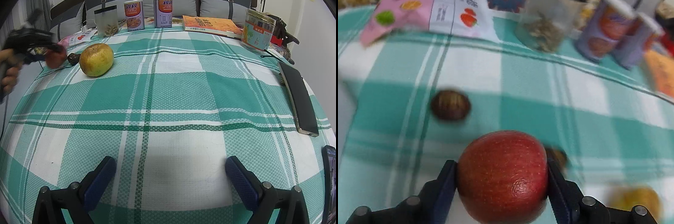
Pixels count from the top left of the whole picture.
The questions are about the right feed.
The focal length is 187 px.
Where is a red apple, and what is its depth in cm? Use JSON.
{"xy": [502, 179], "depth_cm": 8.8}
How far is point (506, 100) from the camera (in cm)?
21.8
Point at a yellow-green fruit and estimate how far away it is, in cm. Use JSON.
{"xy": [635, 202], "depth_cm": 13.9}
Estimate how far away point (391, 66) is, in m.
0.212
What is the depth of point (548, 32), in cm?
26.4
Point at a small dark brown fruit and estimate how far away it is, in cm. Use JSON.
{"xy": [450, 104], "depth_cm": 17.8}
